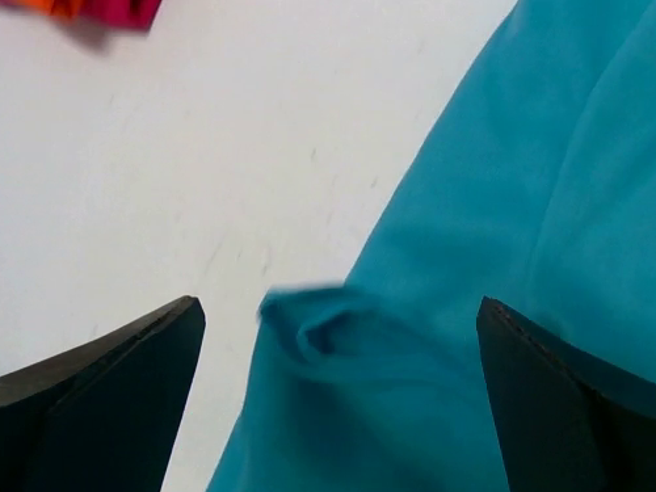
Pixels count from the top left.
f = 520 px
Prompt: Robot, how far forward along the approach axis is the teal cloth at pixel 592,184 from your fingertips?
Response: About 0.050 m.

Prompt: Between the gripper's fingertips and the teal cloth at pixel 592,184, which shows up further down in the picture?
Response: The gripper's fingertips.

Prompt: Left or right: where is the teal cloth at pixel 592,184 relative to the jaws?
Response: Right.

